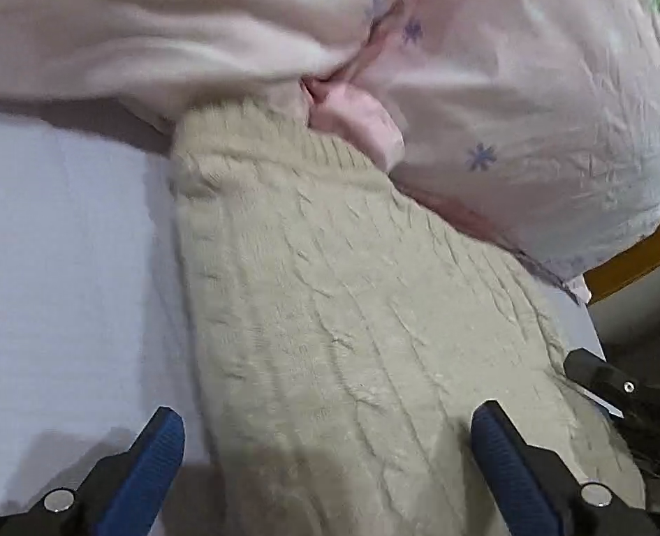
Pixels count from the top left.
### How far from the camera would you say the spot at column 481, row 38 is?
Its depth is about 21.8 cm.

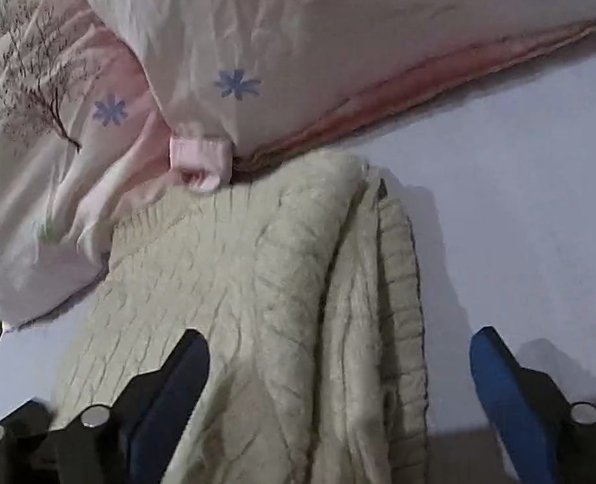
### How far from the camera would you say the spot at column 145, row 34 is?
Its depth is about 20.8 cm.

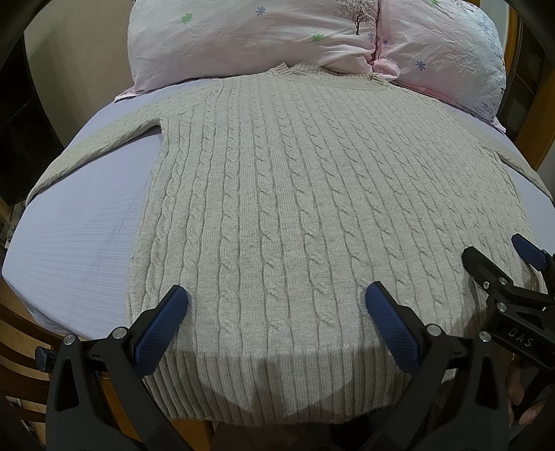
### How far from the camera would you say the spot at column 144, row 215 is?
Its depth is about 13.5 cm.

